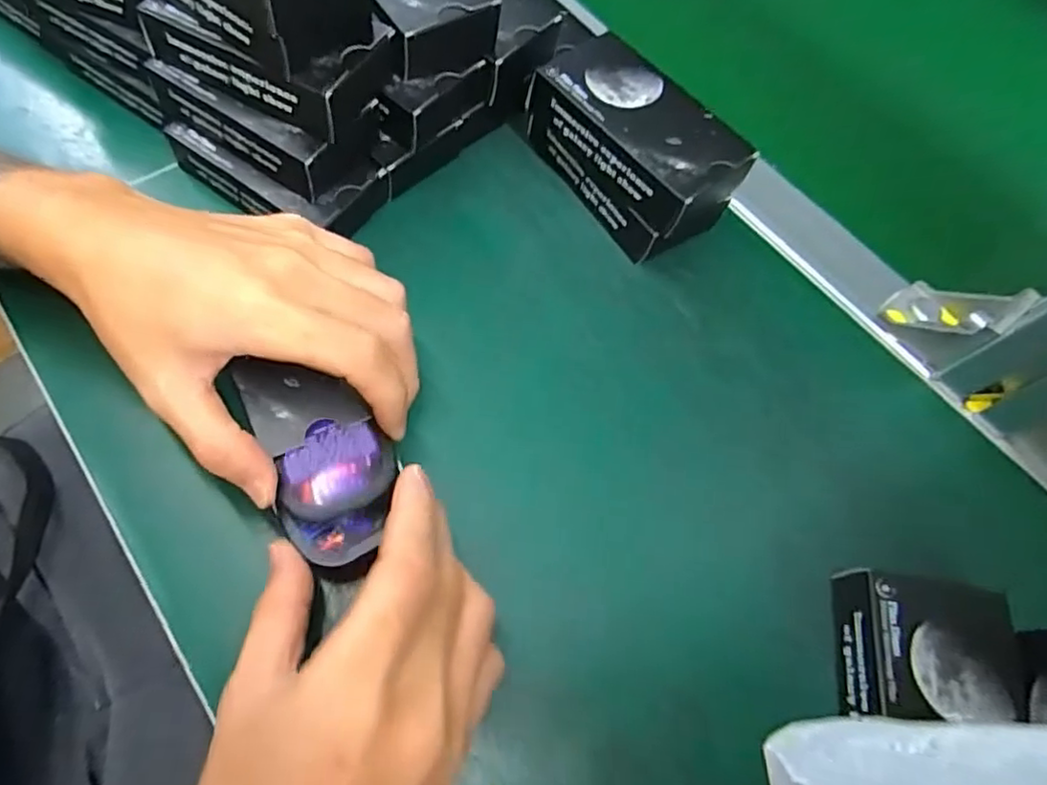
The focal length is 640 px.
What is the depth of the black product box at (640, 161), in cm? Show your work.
Opposite edges: (558, 51), (712, 226)
Actual size ≈ 12.1 cm
Apparent size = sqrt((712 - 558)^2 + (226 - 51)^2) = 233 px
Depth = focal length * actual size / apparent size = 640 * 12.1 / 233 = 33.2 cm
